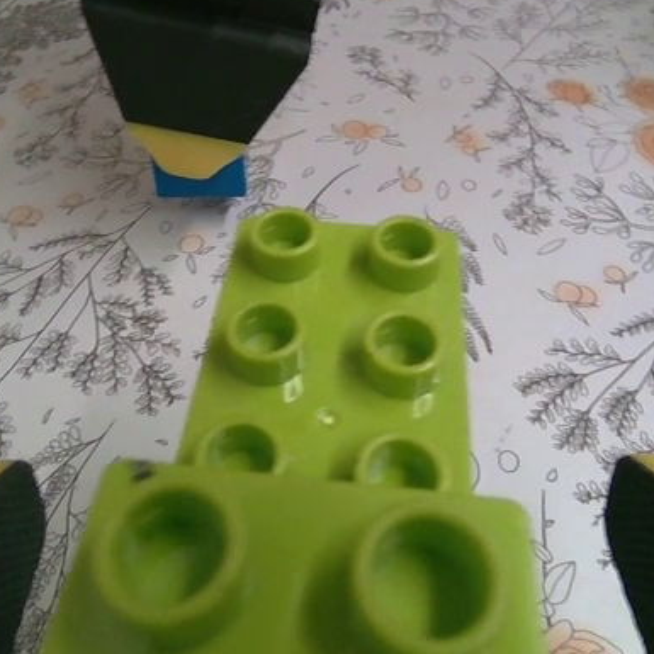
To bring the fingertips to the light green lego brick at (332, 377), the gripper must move 1 mm to the right, 25 mm up and 7 mm back.
